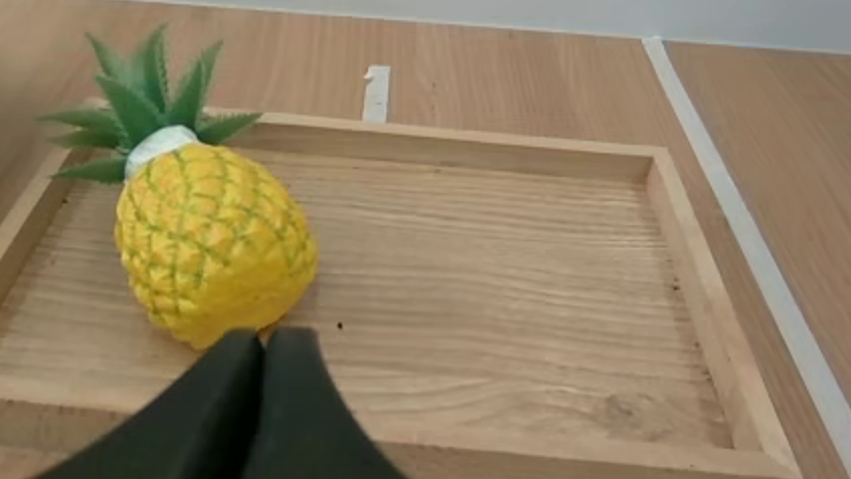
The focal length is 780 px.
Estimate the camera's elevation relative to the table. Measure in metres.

Roughly 0.219 m

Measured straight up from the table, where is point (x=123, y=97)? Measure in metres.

Roughly 0.064 m

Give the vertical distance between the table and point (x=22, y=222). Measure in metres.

Roughly 0.024 m

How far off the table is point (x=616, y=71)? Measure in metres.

Roughly 0.000 m

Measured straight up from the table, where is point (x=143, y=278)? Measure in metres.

Roughly 0.044 m

